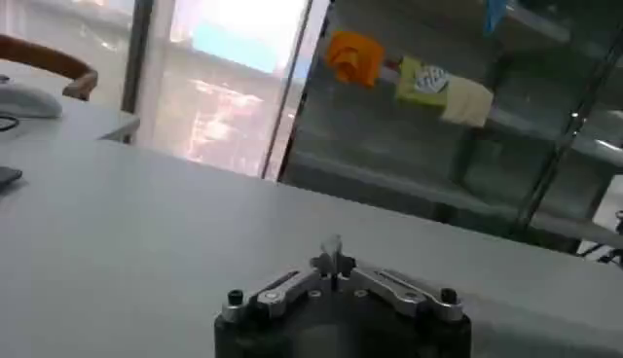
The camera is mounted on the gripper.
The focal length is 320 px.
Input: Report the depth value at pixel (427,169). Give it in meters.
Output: 1.61 meters
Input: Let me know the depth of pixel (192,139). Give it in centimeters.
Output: 163 centimeters
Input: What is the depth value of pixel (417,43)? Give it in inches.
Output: 57 inches
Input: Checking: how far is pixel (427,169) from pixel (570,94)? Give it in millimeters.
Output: 634 millimeters
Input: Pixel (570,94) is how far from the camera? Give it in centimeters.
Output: 115 centimeters
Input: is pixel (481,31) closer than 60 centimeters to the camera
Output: no
